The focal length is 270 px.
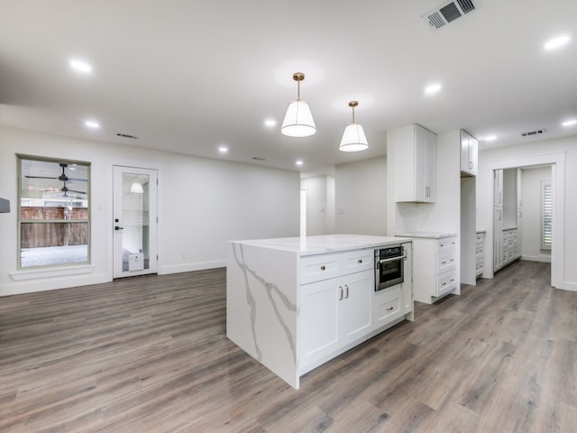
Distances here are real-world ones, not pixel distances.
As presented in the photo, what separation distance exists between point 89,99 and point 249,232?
434 centimetres

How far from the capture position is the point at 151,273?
546cm

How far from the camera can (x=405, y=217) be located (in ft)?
14.7

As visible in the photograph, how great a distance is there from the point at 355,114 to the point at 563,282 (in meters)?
4.41

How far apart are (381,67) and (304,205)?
7.36 meters

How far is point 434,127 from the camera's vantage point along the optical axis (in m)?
4.09

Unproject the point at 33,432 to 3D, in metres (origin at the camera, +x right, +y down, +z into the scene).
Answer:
(-1.40, 1.19, 1.50)

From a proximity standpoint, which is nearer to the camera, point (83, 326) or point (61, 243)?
point (83, 326)

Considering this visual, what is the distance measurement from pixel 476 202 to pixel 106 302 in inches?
255

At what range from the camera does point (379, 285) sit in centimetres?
255

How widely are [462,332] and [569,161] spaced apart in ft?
12.7

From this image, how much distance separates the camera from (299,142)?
498cm

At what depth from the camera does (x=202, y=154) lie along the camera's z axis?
5848 mm

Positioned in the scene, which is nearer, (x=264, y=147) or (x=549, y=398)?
(x=549, y=398)

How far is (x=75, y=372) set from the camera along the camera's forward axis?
210 centimetres

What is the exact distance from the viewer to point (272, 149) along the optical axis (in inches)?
213

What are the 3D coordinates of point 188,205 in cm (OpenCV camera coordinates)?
(-215, -24, 590)

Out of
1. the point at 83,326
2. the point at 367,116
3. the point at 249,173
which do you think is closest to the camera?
the point at 83,326

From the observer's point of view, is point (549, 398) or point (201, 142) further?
point (201, 142)

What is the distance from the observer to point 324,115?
11.7ft

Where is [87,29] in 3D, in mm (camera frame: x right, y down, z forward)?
(-1428, -1332, 1947)

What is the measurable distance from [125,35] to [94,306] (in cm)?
326

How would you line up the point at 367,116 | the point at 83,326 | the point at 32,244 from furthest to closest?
1. the point at 32,244
2. the point at 367,116
3. the point at 83,326
